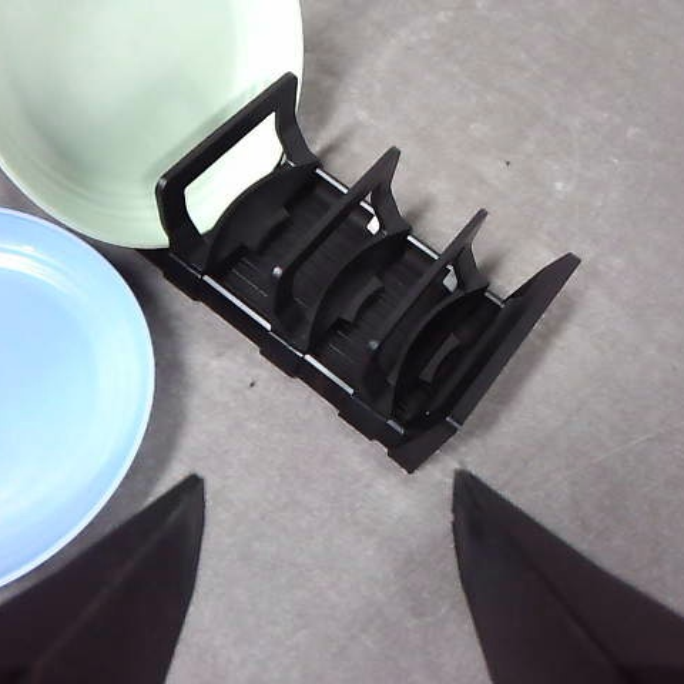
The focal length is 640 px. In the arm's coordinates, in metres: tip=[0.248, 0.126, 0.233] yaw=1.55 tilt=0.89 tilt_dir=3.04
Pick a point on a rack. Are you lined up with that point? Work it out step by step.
Rack: at (361, 315)
Going straight down, the gripper lands at: (277, 617)
Gap right in the image ≈ 0.039 m
Gap up in the image ≈ 0.158 m
Image right, in the arm's axes = (cos(yaw), sin(yaw)) = (cos(1.55), sin(1.55)) = (0.021, 1.000)
Image up, in the arm's axes = (-sin(yaw), cos(yaw)) = (-1.000, 0.021)
Move = gap right × image right + gap up × image up = 0.039 × (0.021, 1.000) + 0.158 × (-1.000, 0.021) = (-0.157, 0.042) m
Target = tip + move = (0.248, 0.126) + (-0.157, 0.042) = (0.091, 0.168) m
Distance to move = √((-0.157)² + 0.042²) = 0.163 m
Lined up (within 0.02 m)? 0.163 ≥ 0.02, so no
